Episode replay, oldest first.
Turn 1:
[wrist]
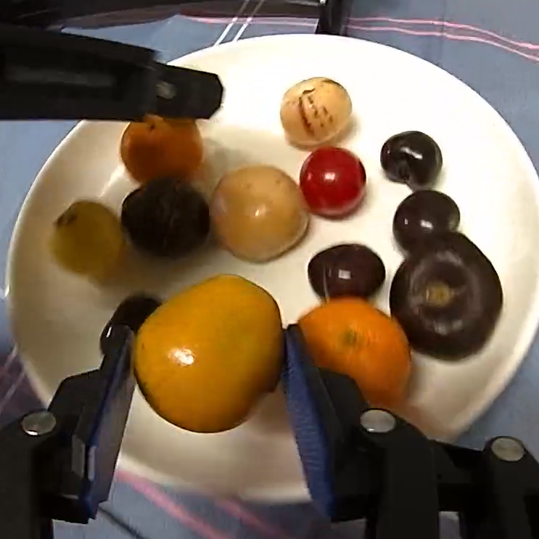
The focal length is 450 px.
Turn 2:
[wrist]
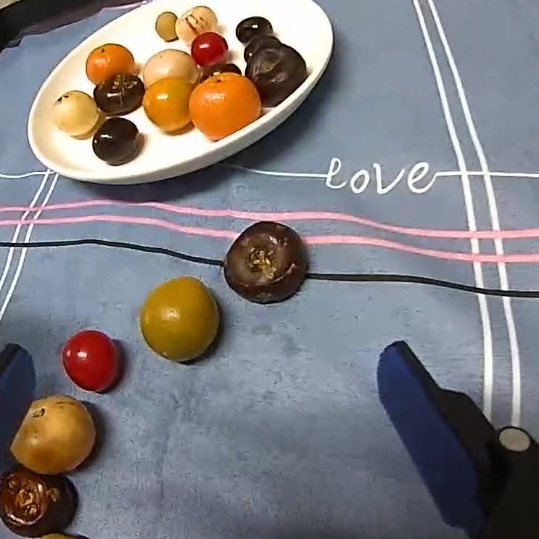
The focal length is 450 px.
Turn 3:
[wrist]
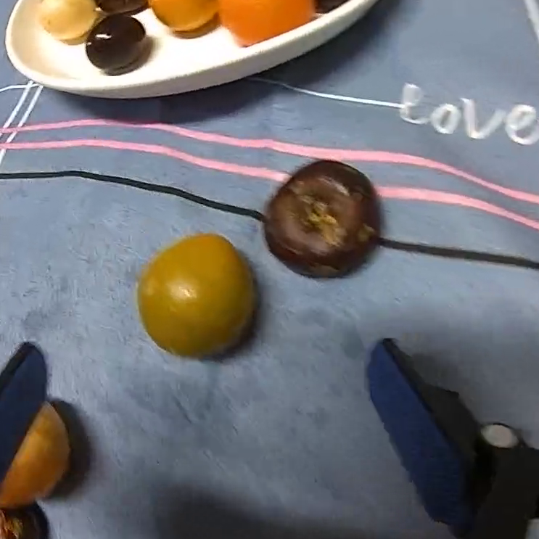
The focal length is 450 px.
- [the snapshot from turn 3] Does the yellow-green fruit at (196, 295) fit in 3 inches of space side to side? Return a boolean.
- True
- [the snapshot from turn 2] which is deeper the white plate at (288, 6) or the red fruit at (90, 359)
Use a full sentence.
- Between the red fruit at (90, 359) and the white plate at (288, 6), the one that lies farther from the camera is the white plate.
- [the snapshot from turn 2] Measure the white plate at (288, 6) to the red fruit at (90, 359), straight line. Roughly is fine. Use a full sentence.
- The direct distance between the white plate at (288, 6) and the red fruit at (90, 359) works out to 12 inches.
